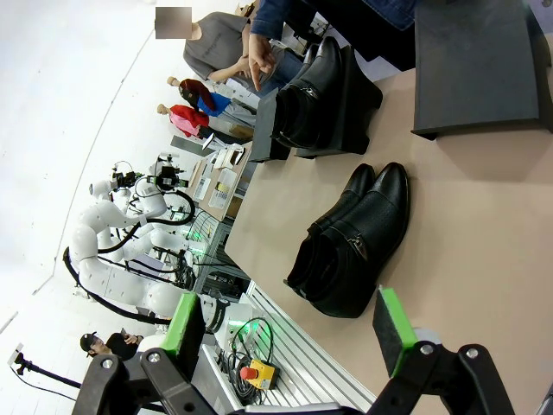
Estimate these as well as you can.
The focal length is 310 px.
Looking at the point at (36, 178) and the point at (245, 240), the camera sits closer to the point at (245, 240).
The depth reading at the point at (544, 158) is 276 mm.
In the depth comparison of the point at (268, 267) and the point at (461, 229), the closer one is the point at (461, 229).
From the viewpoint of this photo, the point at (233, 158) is 2434 mm away.
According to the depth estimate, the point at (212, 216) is 2389 mm from the camera.
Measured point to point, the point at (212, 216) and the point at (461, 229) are 2154 mm apart.
